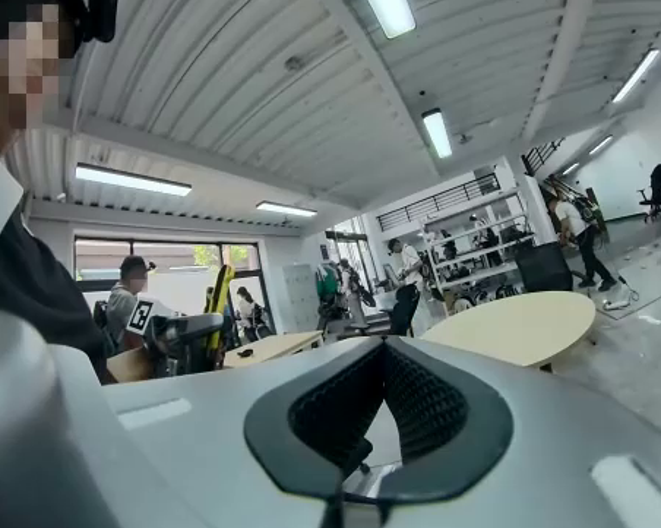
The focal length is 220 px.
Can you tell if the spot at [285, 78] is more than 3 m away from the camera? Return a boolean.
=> false
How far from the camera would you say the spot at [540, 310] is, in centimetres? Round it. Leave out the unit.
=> 91
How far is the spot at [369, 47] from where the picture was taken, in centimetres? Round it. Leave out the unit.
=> 106
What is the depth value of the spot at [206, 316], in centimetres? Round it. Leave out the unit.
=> 33
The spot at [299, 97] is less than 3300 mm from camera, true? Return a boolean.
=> true
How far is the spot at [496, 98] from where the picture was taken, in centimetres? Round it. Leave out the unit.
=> 179
